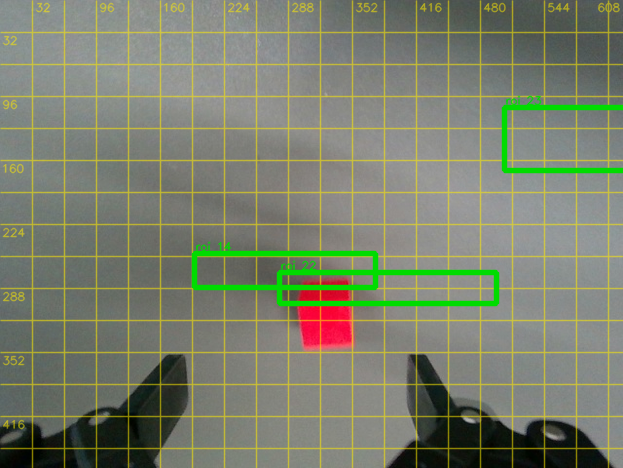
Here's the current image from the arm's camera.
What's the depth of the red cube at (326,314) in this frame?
9.9 in

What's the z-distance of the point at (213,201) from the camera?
10.6 in

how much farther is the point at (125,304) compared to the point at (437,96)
2.2 in

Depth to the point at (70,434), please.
4.0 in

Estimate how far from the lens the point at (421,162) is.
10.0 in

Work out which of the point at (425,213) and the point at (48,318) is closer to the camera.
the point at (425,213)

